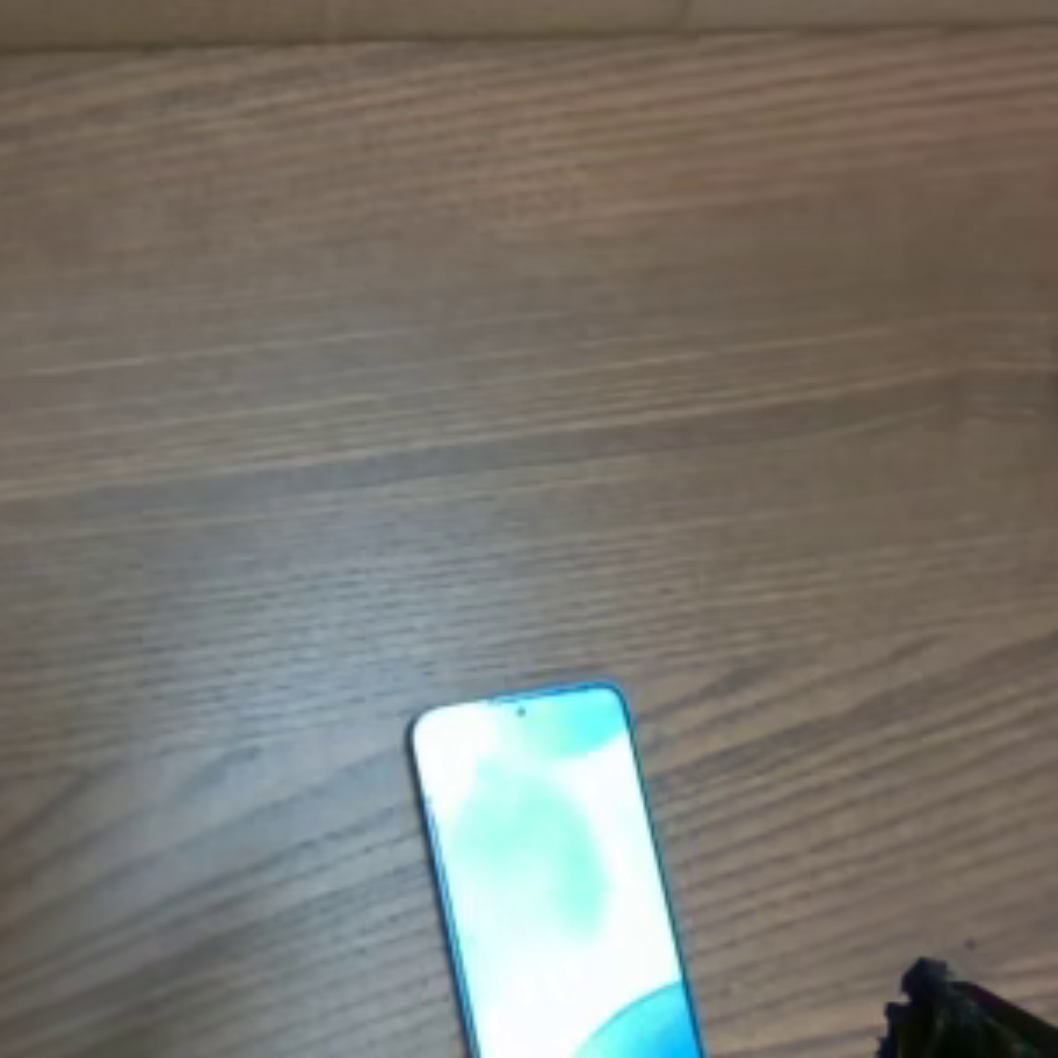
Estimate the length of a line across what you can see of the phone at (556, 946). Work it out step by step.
True size ≈ 7.4 cm
Edge pixels: (454, 967), (672, 924)
Size in the image = √((672 - 454)² + (967 - 924)²) = 222 px
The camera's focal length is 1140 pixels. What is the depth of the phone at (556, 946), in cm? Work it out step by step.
Distance from the camera = focal length · true size / size in the image = 1140 · 7.4 / 222 = 38.0 cm
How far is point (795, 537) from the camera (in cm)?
41.6
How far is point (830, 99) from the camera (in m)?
0.458
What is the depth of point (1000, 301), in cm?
45.4
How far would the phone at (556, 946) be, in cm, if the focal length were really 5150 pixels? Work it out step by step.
Distance from the camera = focal length · true size / size in the image = 5150 · 7.4 / 222 = 171.7 cm
